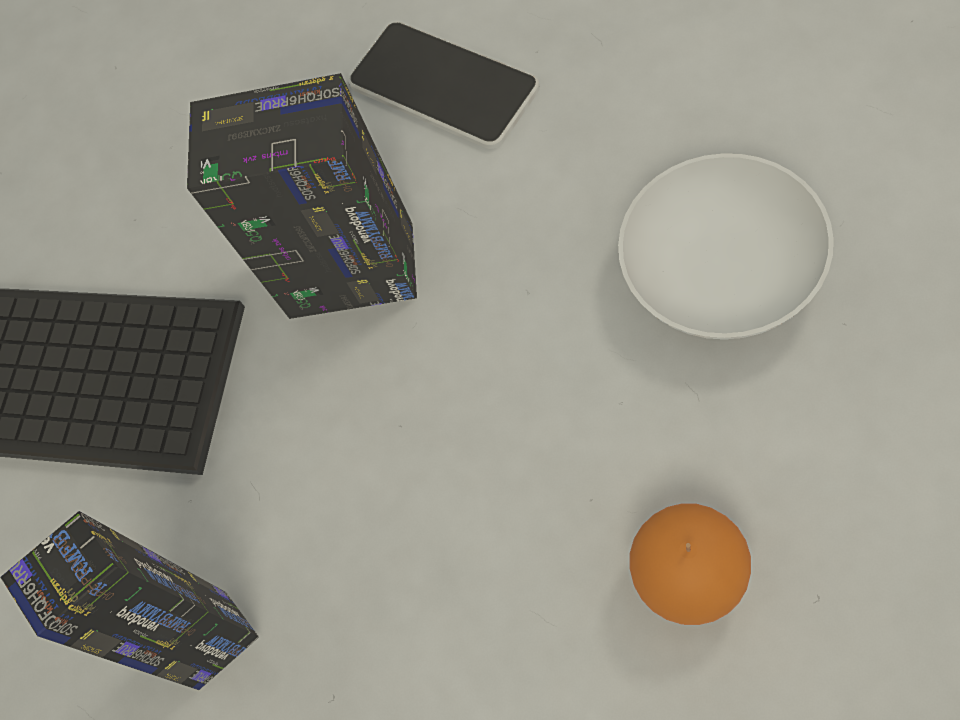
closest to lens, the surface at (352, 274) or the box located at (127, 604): The box located at (127, 604).
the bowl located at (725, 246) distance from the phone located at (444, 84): 26 centimetres.
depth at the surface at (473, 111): 85 centimetres.
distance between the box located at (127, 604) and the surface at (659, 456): 34 centimetres.
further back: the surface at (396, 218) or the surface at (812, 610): The surface at (396, 218).
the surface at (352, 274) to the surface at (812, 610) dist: 36 centimetres.
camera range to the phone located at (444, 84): 87 centimetres.
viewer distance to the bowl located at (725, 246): 77 centimetres.
